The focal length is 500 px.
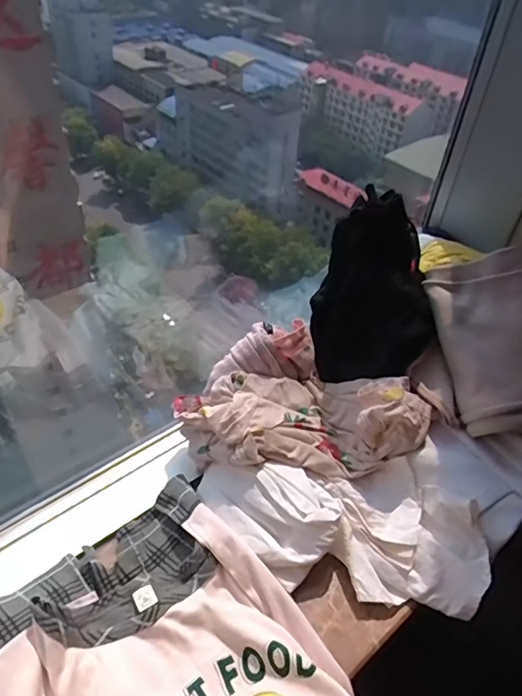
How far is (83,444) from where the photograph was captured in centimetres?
69.9

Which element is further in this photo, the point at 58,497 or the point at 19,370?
the point at 19,370

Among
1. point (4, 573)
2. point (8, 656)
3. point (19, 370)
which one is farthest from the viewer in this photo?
point (19, 370)

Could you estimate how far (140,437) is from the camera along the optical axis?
70.7 centimetres

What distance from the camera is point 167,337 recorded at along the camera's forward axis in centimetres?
71.3

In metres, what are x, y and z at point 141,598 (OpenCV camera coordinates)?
(-0.127, 0.267, 0.536)

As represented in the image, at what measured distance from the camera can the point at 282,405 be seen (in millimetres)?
657

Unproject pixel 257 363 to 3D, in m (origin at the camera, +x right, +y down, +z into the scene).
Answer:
(-0.005, 0.020, 0.660)

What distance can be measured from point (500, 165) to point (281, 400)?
48.4 centimetres

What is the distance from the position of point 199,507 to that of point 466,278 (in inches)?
17.73

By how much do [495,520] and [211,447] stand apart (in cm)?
34.2

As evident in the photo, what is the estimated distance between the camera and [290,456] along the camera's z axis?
2.039ft

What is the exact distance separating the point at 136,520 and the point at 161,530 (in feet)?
0.11

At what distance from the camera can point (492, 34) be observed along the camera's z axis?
69.1 cm

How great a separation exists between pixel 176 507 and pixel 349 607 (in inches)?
9.02

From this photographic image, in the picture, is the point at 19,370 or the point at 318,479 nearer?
the point at 318,479

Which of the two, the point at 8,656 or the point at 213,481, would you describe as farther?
the point at 213,481

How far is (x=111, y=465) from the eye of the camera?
0.69m

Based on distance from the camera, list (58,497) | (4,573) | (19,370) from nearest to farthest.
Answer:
1. (4,573)
2. (58,497)
3. (19,370)

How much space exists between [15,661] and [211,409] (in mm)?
316

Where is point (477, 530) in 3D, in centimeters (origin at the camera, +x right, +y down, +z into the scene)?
(24.4, 20.5, 56.7)

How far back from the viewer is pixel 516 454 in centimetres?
63.0

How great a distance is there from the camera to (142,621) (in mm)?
521
